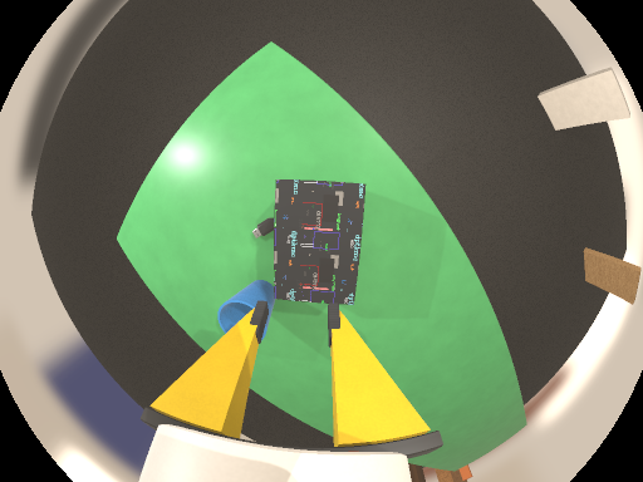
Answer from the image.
Prompt: Is the plug at <264, 227> more remote from the camera than the box at <317, 240>?
Response: yep

Prompt: Find the difference in distance from the camera, the surface at <141, 128> versus the surface at <232, 24>. In inches, please.
Response: 7.4 inches

Prompt: Depth difference? the surface at <302, 314> vs. the cup at <248, 298>. In inches, please.
Response: 3.4 inches

Prompt: Estimate the camera's range to the surface at <401, 137>. In inches, please.
Response: 43.2 inches

Prompt: Assess if the surface at <162, 237> is at a larger distance from the camera than the surface at <430, 175>.
Response: nope

Prompt: Need depth of the surface at <283, 14> from the camera. In inches, please.
Response: 36.1 inches

